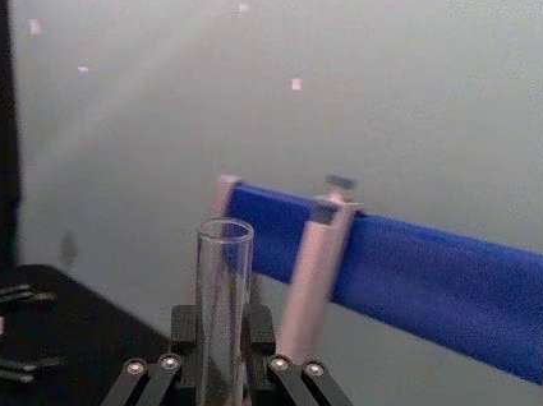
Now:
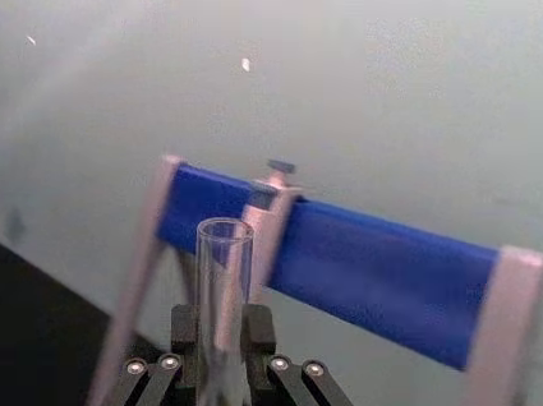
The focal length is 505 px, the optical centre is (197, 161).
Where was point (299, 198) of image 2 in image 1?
[358, 213]
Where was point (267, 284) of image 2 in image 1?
[329, 298]
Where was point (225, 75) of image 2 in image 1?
[275, 96]
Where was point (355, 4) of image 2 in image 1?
[405, 21]
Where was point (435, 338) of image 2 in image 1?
[507, 351]
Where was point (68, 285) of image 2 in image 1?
[122, 305]
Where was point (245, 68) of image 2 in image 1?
[295, 88]
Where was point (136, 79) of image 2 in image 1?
[186, 103]
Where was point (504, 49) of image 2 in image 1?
out of view
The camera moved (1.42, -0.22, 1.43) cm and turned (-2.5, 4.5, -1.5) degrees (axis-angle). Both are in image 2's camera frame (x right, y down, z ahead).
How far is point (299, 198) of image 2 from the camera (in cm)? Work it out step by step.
In image 1: (358, 213)
Lens distortion: small
Without the rotation = (358, 213) rotated by (2.5, -4.5, 1.5) degrees = (314, 194)
Parallax in x = 314 − 299 = 15 px
Pixels from centre = 314 − 197 = 117 px
Depth = (focal length × move right − pixels from centre × move ahead) / parallax = (505 × 1.42 − 117 × 1.43) / 15 = (717.1 − 167.31) / 15 = 549.79 / 15 = 36.7 cm
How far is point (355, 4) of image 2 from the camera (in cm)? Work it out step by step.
In image 1: (405, 21)
Lens distortion: small
Without the rotation = (405, 21) rotated by (2.5, -4.5, 1.5) degrees = (366, 6)
Parallax in x = 366 − 355 = 11 px
Pixels from centre = 366 − 197 = 169 px
Depth = (focal length × move right − pixels from centre × move ahead) / parallax = (505 × 1.42 − 169 × 1.43) / 11 = (717.1 − 241.67) / 11 = 475.43 / 11 = 43.2 cm
